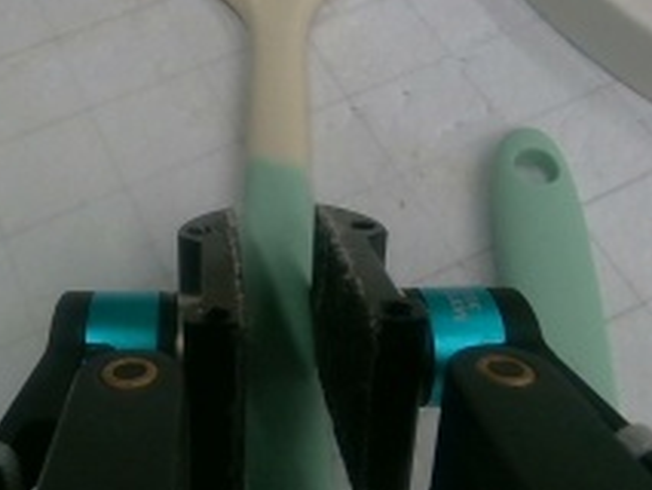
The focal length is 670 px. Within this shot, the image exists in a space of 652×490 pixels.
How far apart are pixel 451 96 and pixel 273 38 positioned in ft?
0.120

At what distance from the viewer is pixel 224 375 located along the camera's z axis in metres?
0.071

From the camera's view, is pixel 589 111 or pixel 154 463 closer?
pixel 154 463

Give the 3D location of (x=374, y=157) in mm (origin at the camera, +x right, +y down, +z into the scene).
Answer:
(9, -16, 128)

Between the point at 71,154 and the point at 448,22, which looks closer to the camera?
the point at 71,154

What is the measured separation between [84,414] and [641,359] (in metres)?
0.094

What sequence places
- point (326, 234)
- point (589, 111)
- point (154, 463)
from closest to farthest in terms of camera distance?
point (154, 463), point (326, 234), point (589, 111)

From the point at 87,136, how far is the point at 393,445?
83 millimetres

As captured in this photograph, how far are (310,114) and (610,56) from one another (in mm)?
59

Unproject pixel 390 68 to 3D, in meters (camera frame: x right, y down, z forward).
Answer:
(0.012, -0.035, 0.137)

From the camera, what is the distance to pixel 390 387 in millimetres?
74

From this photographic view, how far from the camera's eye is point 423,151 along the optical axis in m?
0.130

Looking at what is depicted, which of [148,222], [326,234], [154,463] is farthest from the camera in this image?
[148,222]

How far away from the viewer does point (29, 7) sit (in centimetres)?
13.4

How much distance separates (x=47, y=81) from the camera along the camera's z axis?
12.7 centimetres

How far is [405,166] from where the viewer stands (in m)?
0.128

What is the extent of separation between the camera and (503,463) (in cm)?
5.9

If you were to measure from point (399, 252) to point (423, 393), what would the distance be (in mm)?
48

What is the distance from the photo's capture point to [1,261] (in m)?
0.110

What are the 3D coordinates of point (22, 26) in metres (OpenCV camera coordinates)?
(-0.064, -0.047, 0.132)

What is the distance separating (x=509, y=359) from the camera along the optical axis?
7.2 cm

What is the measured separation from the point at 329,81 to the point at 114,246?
5.4 centimetres

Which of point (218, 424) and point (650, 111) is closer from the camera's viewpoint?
point (218, 424)
